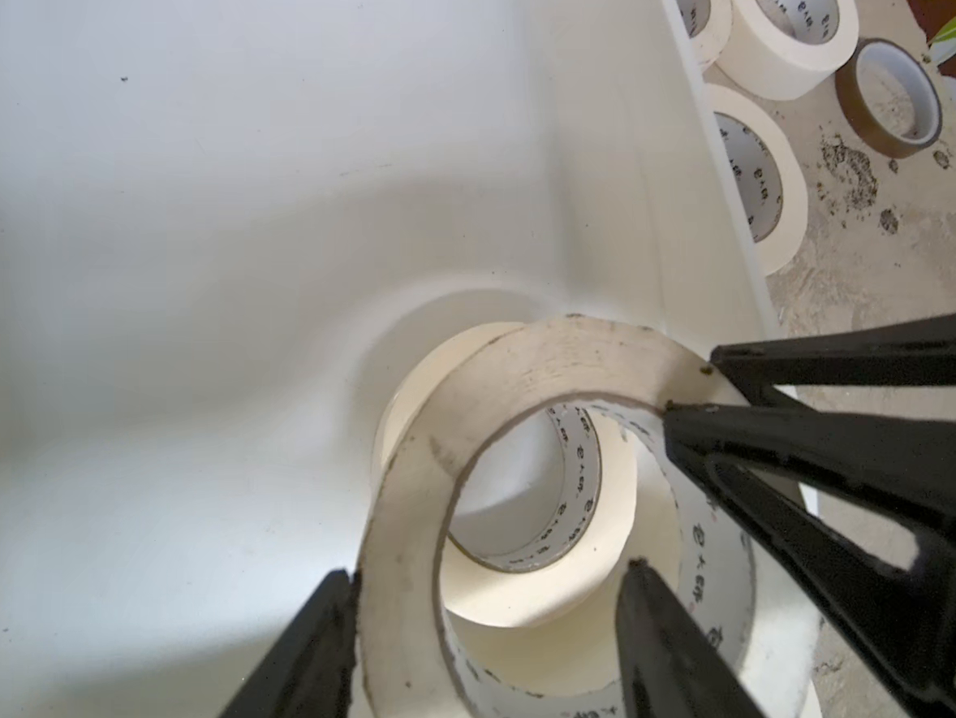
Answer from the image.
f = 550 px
> How far to the side of the end effector does the tape roll at [788, 49] lie, in m?
0.196 m right.
> With 0.4 m more along my pointing direction, would I still be short of the tape roll at [788, 49]?
No.
